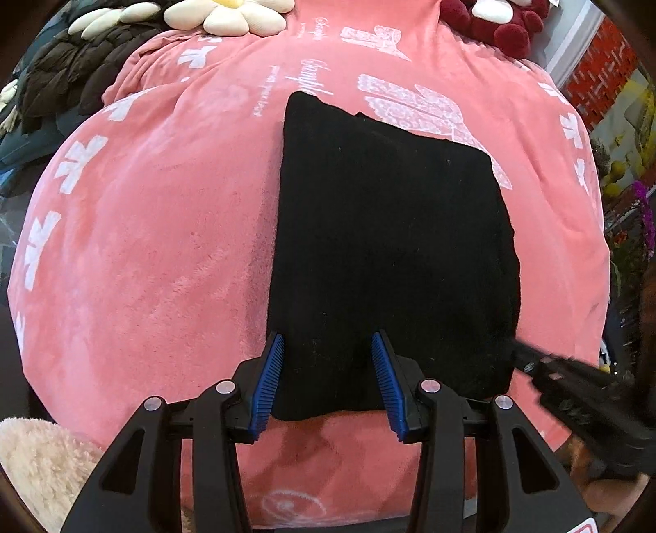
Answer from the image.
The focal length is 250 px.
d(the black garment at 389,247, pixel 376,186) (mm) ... 46
